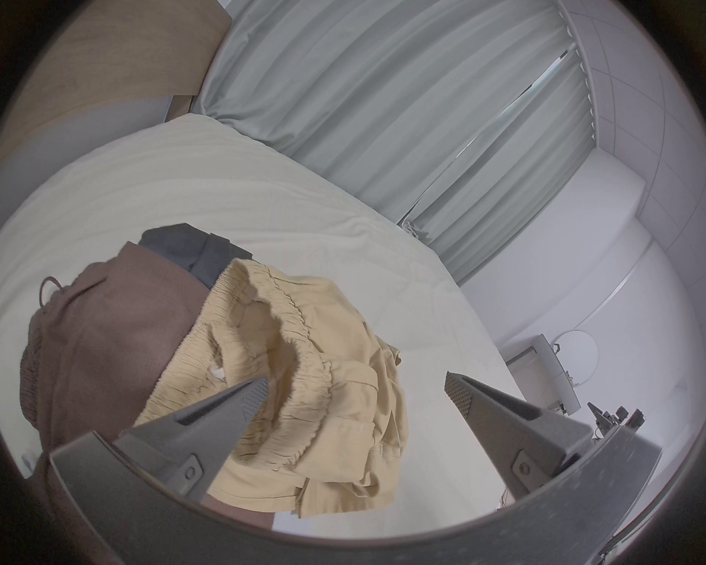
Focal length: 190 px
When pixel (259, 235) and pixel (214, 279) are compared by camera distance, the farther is pixel (259, 235).
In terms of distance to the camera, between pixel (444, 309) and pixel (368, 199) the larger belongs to pixel (368, 199).
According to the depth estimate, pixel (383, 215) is 129.6 cm from the camera.
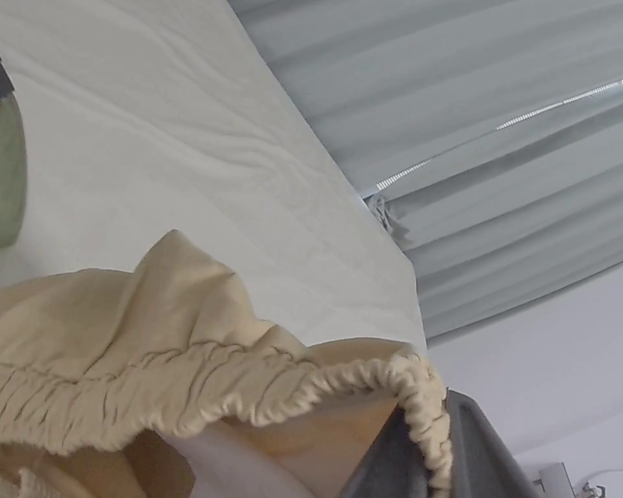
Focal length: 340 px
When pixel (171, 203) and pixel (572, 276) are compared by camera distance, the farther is pixel (572, 276).
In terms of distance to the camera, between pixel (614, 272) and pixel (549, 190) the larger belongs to pixel (614, 272).
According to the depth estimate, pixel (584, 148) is 107.8 cm from the camera.
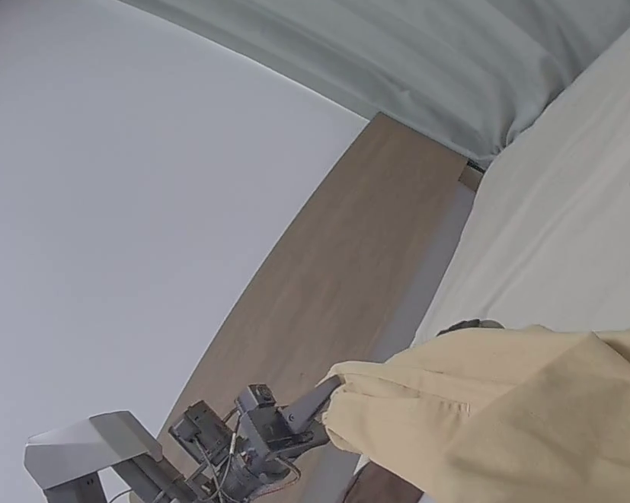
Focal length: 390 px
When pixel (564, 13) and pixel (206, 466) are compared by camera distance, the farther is pixel (564, 13).
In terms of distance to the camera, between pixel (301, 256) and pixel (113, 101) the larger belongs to pixel (113, 101).
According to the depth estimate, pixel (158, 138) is 142.4 cm from the camera.
